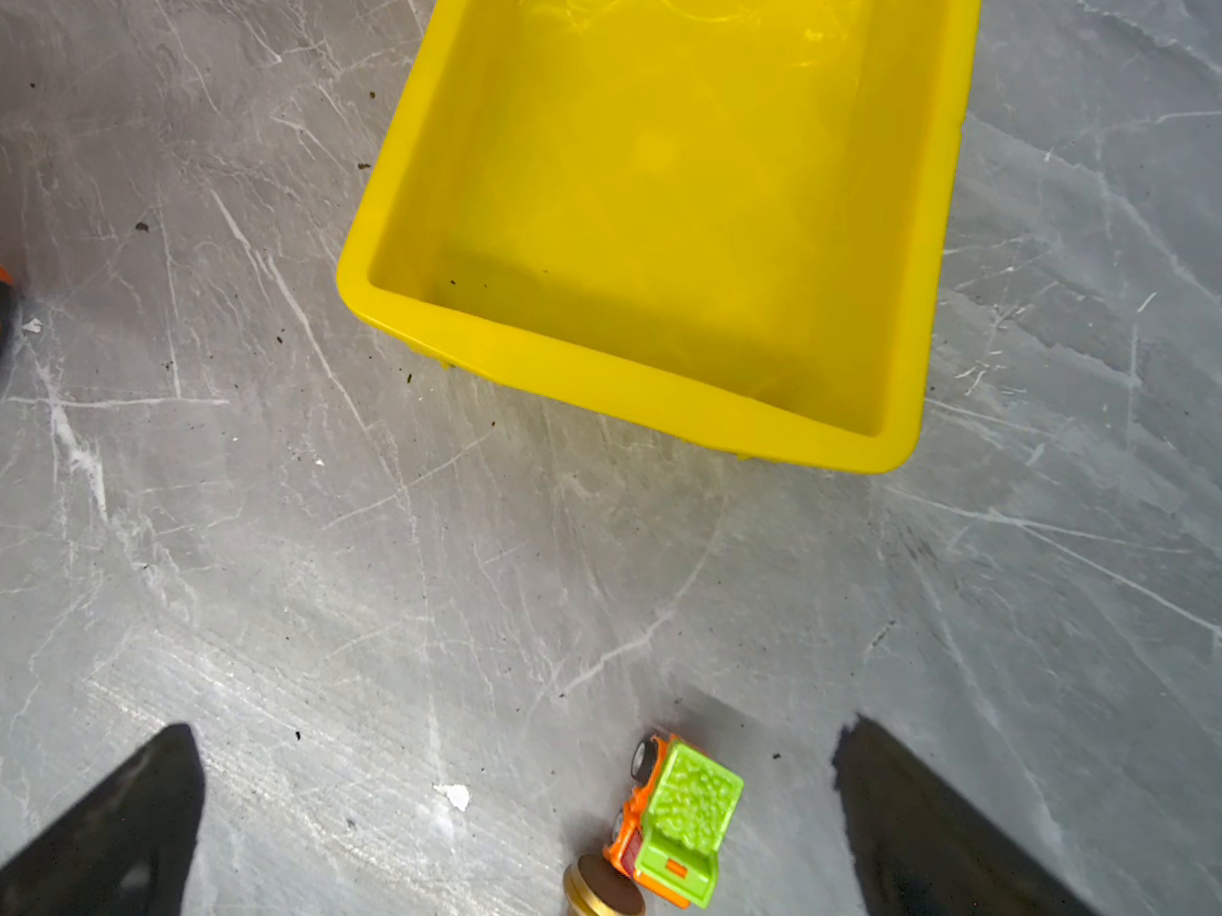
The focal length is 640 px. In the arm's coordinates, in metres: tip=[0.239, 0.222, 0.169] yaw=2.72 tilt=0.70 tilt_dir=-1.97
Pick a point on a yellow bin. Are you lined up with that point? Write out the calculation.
Yellow bin: pixel (652, 217)
Going straight down, the gripper lands at: (533, 640)
Gap right in the picture ≈ 0.050 m
Gap up in the picture ≈ 0.163 m
Picture right, in the arm's axes = (cos(yaw), sin(yaw)) = (cos(2.72), sin(2.72)) = (-0.912, 0.409)
Picture up, in the arm's axes = (-sin(yaw), cos(yaw)) = (-0.409, -0.912)
Move = gap right × picture right + gap up × picture up = 0.050 × (-0.912, 0.409) + 0.163 × (-0.409, -0.912) = (-0.112, -0.128) m
New position = tip + move = (0.239, 0.222) + (-0.112, -0.128) = (0.127, 0.094) m
Length of the move = √((-0.112)² + (-0.128)²) = 0.170 m
Lined up (within 0.02 m)? 0.170 ≥ 0.02, so no
